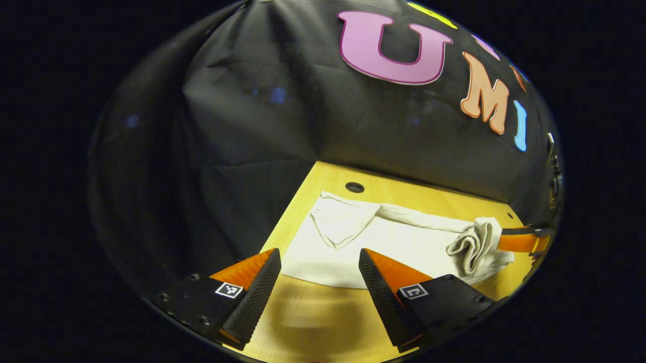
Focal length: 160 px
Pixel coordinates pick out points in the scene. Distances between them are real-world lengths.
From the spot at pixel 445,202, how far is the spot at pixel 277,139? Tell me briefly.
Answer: Roughly 56.8 cm in a straight line.
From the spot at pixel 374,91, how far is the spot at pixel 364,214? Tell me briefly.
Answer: Roughly 35.4 cm in a straight line.
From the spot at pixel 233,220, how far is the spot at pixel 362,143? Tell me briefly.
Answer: Roughly 56.8 cm in a straight line.
